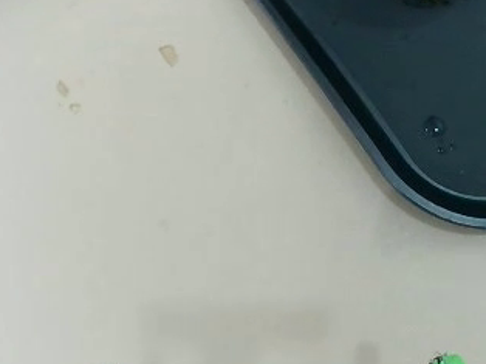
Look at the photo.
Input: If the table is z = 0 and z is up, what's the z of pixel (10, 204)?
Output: 0.0 centimetres
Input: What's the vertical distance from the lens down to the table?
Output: 24.8 centimetres
